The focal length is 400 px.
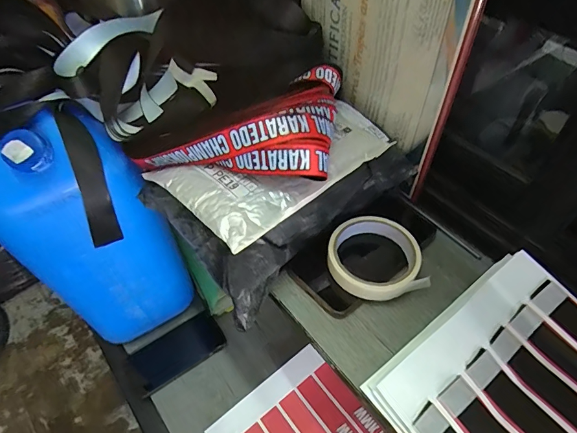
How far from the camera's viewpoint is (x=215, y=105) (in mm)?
433

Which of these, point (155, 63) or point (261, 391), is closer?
point (155, 63)

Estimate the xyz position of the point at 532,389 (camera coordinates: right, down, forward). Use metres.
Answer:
(0.204, 0.144, 0.332)

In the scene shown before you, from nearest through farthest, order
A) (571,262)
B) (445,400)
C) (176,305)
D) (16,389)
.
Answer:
(445,400), (571,262), (176,305), (16,389)

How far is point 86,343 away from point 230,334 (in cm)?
112.3

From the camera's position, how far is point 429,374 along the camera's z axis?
326 millimetres

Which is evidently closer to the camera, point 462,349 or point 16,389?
point 462,349

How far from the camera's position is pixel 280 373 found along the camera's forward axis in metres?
0.627

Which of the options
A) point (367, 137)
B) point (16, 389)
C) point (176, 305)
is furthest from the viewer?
point (16, 389)

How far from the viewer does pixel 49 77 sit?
1.362 ft

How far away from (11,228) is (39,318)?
1394 millimetres

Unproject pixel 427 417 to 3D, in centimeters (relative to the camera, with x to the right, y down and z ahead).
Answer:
(10.7, 15.5, 30.6)

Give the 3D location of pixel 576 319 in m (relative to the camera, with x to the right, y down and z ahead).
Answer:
(0.264, 0.095, 0.366)

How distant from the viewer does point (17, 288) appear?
63.64 inches

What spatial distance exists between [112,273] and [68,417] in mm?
1156

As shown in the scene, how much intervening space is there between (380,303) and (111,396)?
4.360ft

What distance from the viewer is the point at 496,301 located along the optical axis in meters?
0.368

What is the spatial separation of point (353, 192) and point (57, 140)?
31.5 centimetres

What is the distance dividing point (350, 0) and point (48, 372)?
1.630 m

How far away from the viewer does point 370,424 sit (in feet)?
1.920

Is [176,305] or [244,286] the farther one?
[176,305]

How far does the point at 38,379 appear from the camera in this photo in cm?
145.6

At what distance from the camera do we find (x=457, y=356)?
13.21 inches
